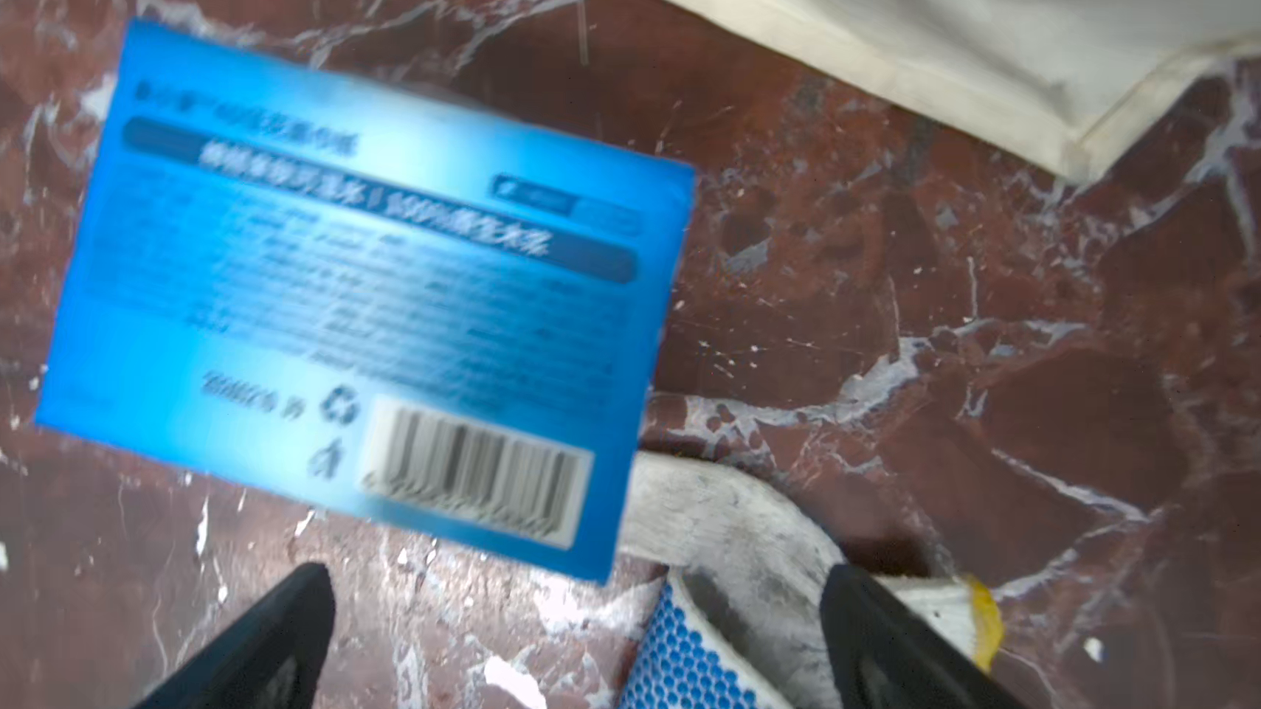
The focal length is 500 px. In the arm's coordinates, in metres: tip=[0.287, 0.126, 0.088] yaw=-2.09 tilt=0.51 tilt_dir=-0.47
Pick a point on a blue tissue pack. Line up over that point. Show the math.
Blue tissue pack: at (365, 306)
Where the gripper would land: (577, 556)
Gap right in the image ≈ -0.046 m
Gap up in the image ≈ 0.050 m
Image right, in the arm's axes = (cos(yaw), sin(yaw)) = (cos(-2.09), sin(-2.09)) = (-0.496, -0.868)
Image up, in the arm's axes = (-sin(yaw), cos(yaw)) = (0.868, -0.496)
Move = gap right × image right + gap up × image up = -0.046 × (-0.496, -0.868) + 0.050 × (0.868, -0.496) = (0.066, 0.015) m
Goal = tip + move = (0.287, 0.126) + (0.066, 0.015) = (0.353, 0.141) m
Length of the move = √(0.066² + 0.015²) = 0.068 m
Already lined up (within 0.02 m)? 0.068 ≥ 0.02, so no
